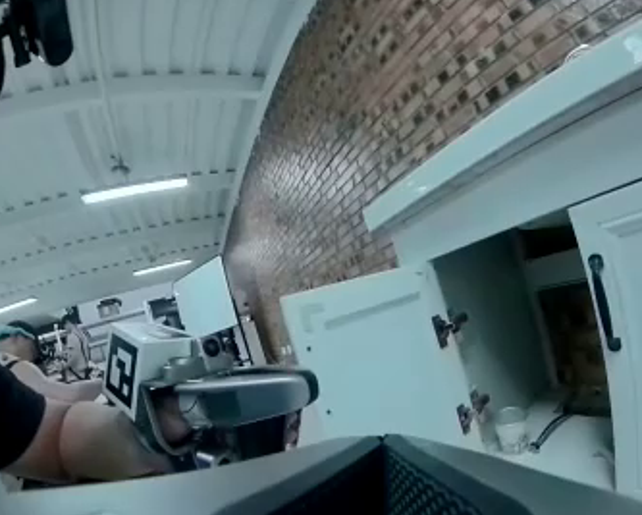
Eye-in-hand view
Give me the depth of the open door @ x=371, y=355. I need it in metres. Digits only.
0.42

Which object has the greater depth, the surface at x=155, y=487 or the surface at x=571, y=247?
surface at x=571, y=247

What depth does the camera see the surface at x=139, y=234 at? I need it in metres. Digits only.
4.18

Of the surface at x=259, y=234 and the surface at x=413, y=139, which has the smaller depth?
surface at x=413, y=139

